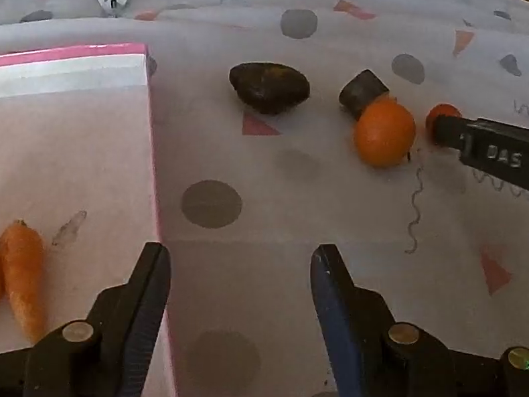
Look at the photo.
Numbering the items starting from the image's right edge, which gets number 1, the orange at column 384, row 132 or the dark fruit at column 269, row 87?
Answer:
the orange
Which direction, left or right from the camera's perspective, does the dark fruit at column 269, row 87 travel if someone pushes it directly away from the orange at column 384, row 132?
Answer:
left
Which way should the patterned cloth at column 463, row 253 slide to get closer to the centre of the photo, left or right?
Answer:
left
